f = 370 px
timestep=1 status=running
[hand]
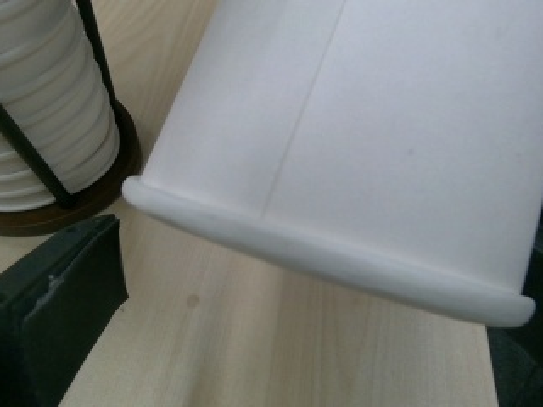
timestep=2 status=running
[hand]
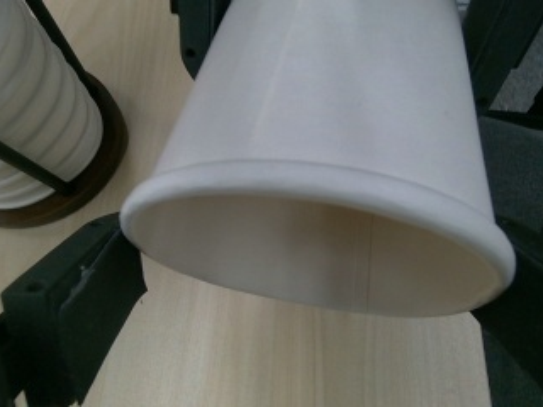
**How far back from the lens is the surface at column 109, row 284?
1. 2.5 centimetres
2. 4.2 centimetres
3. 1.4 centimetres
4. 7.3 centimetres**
4.

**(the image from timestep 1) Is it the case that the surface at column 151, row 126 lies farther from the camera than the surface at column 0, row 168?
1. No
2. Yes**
2.

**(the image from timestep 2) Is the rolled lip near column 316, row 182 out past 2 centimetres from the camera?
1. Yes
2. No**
1.

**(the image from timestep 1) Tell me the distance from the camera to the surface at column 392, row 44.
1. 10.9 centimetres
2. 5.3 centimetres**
2.

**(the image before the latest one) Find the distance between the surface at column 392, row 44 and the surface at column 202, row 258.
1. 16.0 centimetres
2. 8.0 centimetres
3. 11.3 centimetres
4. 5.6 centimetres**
1.

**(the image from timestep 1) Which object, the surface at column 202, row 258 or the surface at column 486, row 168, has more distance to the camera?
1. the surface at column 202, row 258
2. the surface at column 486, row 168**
1.

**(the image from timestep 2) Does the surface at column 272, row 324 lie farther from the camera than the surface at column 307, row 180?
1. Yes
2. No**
1.

